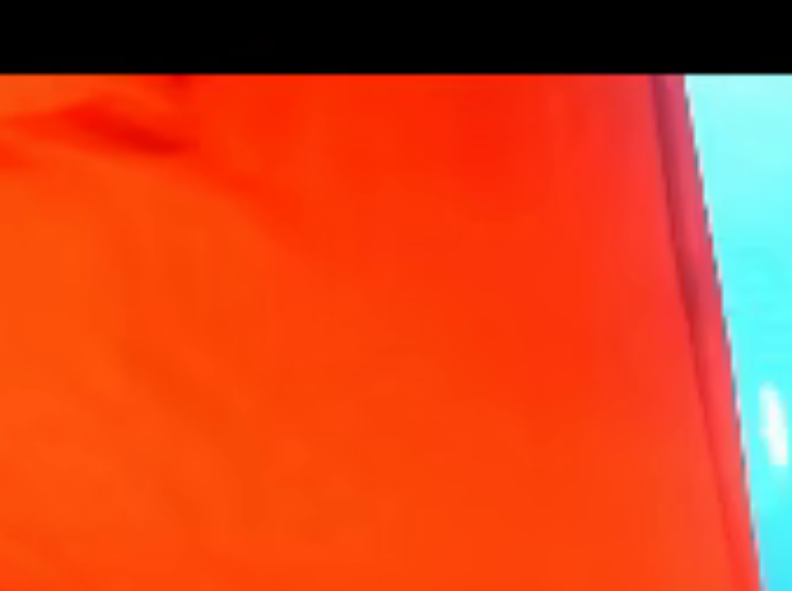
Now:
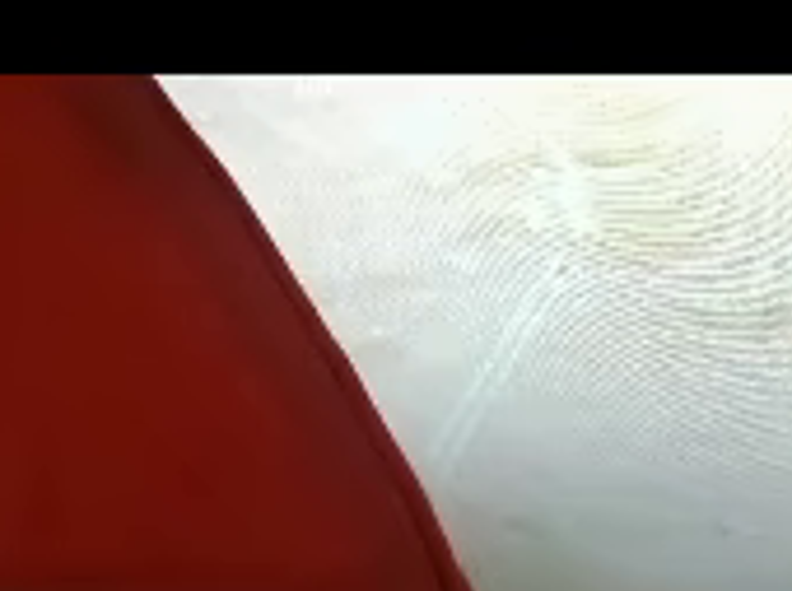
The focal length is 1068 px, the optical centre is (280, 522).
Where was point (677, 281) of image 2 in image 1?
out of view
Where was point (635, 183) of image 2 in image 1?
out of view
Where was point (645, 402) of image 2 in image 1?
out of view
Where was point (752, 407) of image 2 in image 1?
out of view
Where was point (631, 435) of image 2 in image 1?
out of view
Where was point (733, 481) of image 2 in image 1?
out of view
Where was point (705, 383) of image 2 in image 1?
out of view
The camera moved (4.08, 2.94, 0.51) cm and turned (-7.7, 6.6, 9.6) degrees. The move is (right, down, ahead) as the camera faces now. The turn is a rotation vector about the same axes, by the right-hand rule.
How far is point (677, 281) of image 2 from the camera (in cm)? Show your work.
Same point in image 1: out of view, so can't triangulate
Depth by eye ≈ 21.2 cm
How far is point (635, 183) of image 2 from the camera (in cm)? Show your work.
Same point in image 1: out of view, so can't triangulate
Depth by eye ≈ 20.3 cm
